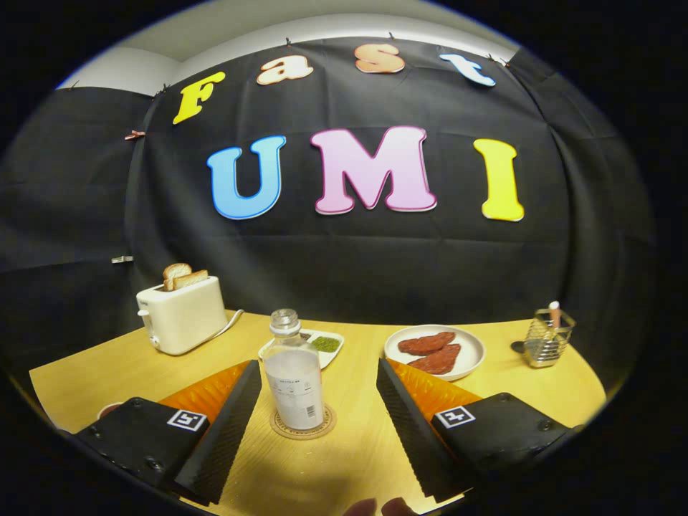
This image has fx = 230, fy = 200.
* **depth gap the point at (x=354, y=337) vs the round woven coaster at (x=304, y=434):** 28.3 cm
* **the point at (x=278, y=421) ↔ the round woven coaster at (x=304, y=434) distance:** 4.3 cm
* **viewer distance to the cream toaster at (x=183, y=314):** 42.5 cm
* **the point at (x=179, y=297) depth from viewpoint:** 42.1 cm
